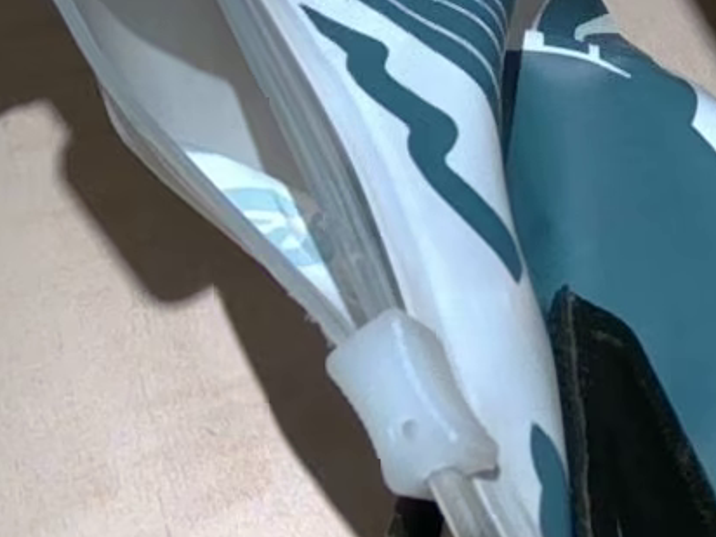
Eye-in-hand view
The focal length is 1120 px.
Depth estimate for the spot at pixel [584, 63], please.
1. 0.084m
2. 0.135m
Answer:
2
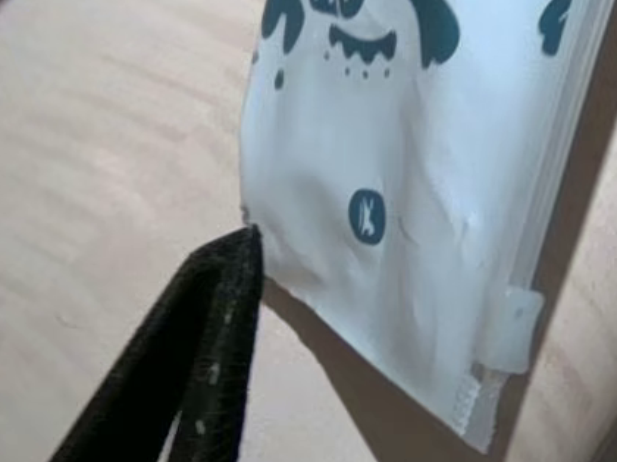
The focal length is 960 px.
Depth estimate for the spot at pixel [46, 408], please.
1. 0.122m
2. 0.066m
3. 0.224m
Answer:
3
